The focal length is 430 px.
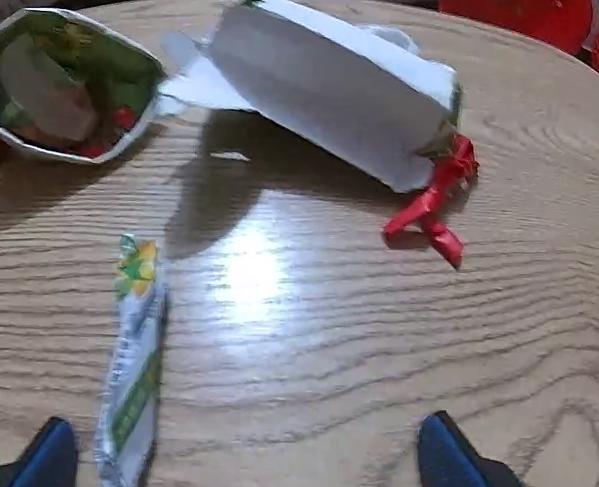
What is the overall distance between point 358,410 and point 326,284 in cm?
4.4

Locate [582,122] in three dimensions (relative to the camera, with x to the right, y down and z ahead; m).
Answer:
(0.212, -0.097, 0.259)

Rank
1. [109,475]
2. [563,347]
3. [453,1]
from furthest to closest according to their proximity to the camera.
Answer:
[453,1] → [563,347] → [109,475]

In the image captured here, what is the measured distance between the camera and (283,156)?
0.184m

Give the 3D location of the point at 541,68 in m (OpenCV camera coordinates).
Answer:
(0.218, -0.162, 0.312)

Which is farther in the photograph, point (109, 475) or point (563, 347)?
point (563, 347)

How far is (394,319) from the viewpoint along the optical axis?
137mm

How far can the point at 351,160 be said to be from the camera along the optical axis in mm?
167

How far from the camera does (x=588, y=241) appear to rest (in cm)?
17.5

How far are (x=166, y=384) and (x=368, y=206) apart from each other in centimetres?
10.2

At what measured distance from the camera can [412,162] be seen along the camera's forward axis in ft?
0.544

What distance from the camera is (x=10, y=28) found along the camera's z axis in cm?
13.6

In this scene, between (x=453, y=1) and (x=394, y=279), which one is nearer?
(x=394, y=279)

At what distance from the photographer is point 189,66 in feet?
0.532

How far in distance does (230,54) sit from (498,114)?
16.7cm

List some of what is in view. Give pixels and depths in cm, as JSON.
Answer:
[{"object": "red ribbon", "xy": [433, 203], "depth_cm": 15.9}, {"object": "open white snack bag", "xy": [69, 81], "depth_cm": 15.9}, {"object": "white carton", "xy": [330, 89], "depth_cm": 16.0}]

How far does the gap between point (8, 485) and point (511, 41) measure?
0.459m

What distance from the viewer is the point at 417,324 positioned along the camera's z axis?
13.7cm
